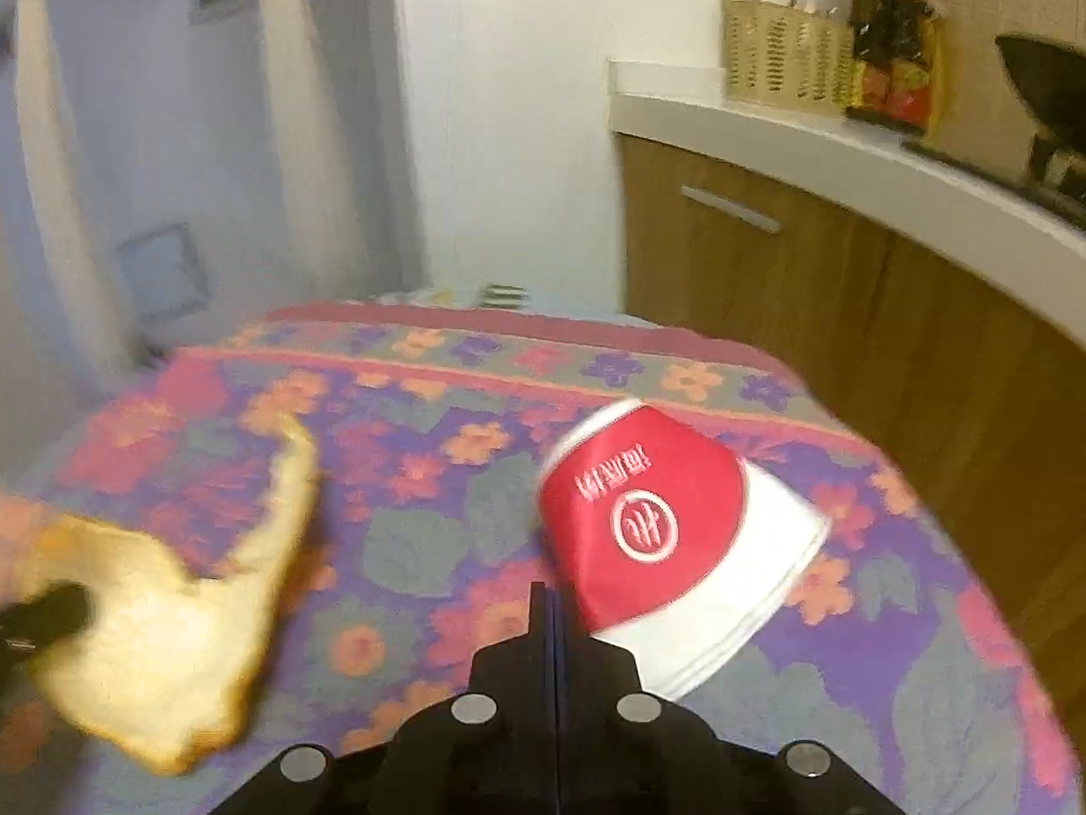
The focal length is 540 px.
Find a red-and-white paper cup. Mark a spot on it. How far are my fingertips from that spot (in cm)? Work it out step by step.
Where the fingertips would meet: at (557, 620), depth ≈ 12.9 cm
Red-and-white paper cup: at (679, 548), depth ≈ 14.9 cm
Ahead = object depth - fingertip depth = 14.9 - 12.9 = 2.0 cm
Right of the fingertips ≈ 3.4 cm
Down from the fingertips ≈ -1.5 cm
Straight-line distance = √(ahead² + right² + down²) = √(2.0² + 3.4² + (-1.5)²) = 4.2 cm
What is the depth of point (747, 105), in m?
0.495
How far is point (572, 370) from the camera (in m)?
0.268
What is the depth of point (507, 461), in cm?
22.3
